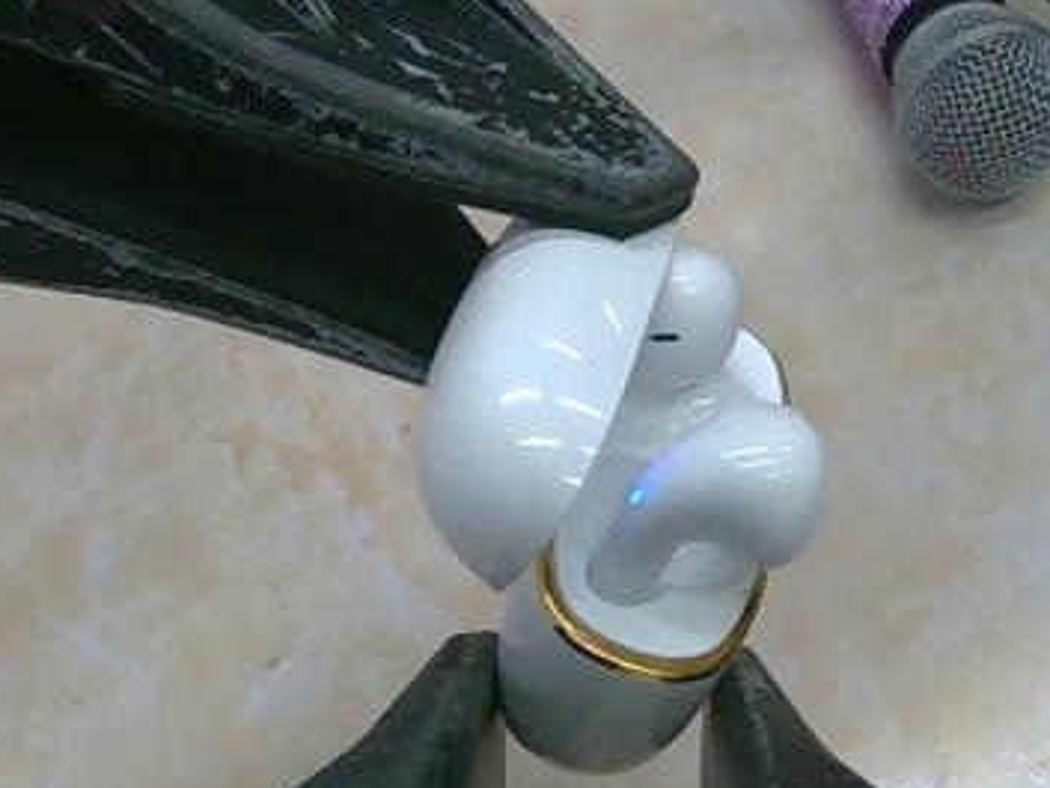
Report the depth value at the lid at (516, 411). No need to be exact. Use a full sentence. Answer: The lid at (516, 411) lies at roughly 11 cm from the camera.
